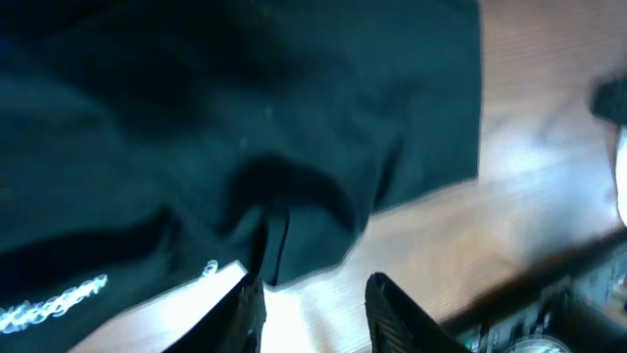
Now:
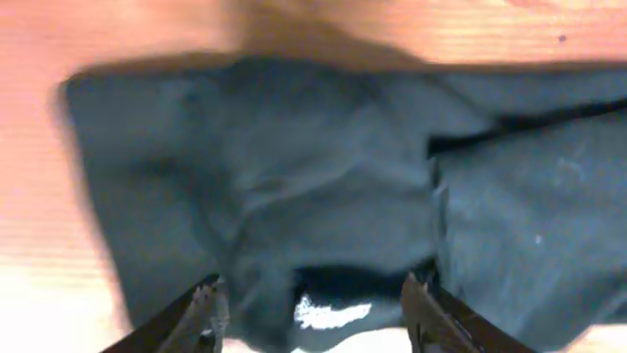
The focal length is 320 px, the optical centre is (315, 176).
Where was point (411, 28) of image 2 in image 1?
out of view
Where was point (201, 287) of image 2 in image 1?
on the gripper
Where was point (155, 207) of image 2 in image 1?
out of view
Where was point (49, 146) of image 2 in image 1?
out of view
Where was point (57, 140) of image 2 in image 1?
out of view
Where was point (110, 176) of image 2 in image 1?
out of view
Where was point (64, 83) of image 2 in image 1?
out of view
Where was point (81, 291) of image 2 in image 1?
out of view
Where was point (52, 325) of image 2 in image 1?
out of view
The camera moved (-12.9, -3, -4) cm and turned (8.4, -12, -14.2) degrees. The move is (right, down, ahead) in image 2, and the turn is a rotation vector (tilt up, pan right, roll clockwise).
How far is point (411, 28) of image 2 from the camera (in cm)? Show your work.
Match in image 1: out of view, so can't triangulate
Depth ≈ 18.8 cm
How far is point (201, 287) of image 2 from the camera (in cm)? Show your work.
Match in image 1: it moves with the camera, so can't triangulate
Depth ≈ 7.9 cm
